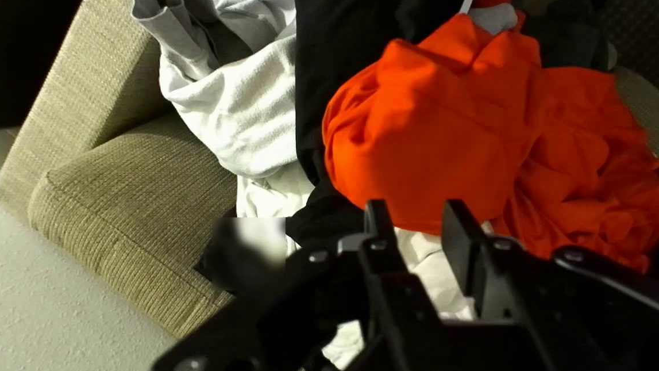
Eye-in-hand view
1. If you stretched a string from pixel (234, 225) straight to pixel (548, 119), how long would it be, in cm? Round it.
About 44 centimeters.
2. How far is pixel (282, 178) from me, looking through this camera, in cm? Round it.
About 57 centimeters.
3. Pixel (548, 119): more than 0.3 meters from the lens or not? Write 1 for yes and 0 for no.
1
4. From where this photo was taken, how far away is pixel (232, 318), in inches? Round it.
About 4 inches.
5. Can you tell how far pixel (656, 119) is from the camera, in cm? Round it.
About 71 centimeters.
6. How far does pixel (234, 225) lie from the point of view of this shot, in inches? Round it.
About 25 inches.
